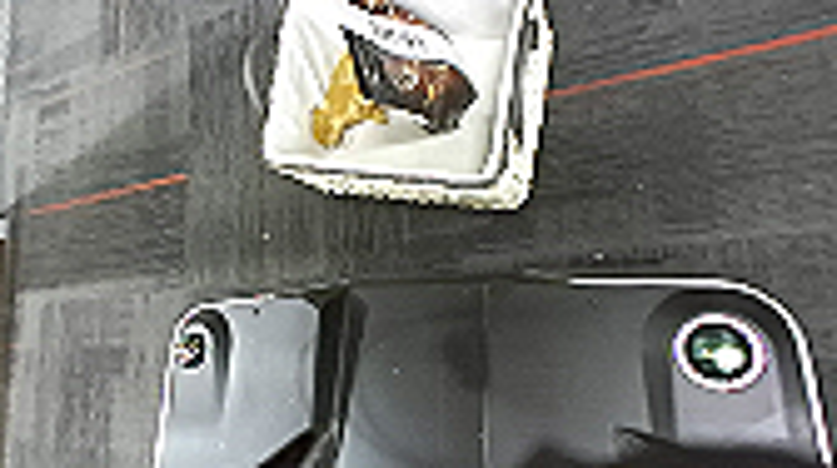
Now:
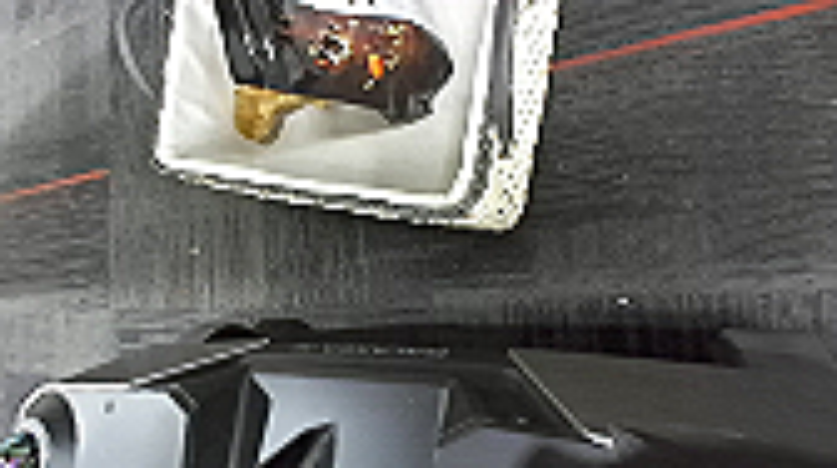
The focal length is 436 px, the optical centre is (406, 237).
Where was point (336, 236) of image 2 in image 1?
[384, 220]
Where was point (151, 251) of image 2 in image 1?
[226, 239]
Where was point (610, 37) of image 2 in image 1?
[586, 75]
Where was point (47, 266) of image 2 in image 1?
[125, 255]
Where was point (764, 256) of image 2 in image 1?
[690, 219]
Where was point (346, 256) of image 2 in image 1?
[393, 235]
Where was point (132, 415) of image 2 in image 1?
[274, 315]
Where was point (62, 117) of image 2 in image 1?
[145, 132]
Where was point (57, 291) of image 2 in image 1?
[134, 276]
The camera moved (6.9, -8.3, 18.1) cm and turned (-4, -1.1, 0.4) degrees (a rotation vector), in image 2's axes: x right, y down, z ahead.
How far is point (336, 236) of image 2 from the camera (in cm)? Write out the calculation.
In image 1: (384, 220)
Lens distortion: small
Corrected for the turn = (384, 220) rotated by (4, 1.1, -0.4) degrees = (392, 190)
Shift in x = 392 - 336 = 56 px
Pixels from centre = 392 - 406 = -14 px
Depth = (focal length × move right - pixels from centre × move ahead) / shift = (436 × 6.9 - (-14) × 18.1) / 56 = (3008.4 - (-253.4)) / 56 = 3261.8 / 56 = 58.2 cm
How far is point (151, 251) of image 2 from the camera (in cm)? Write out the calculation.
In image 1: (226, 239)
Lens distortion: small
Corrected for the turn = (226, 239) rotated by (4, 1.1, -0.4) degrees = (235, 210)
Shift in x = 235 - 151 = 84 px
Pixels from centre = 235 - 406 = -171 px
Depth = (focal length × move right - pixels from centre × move ahead) / shift = (436 × 6.9 - (-171) × 18.1) / 84 = (3008.4 - (-3095.1)) / 84 = 6103.5 / 84 = 72.7 cm
